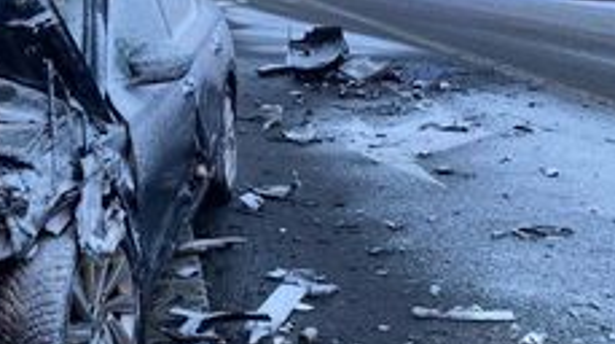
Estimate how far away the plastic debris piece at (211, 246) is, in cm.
604.3
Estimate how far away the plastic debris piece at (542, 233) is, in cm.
634.8
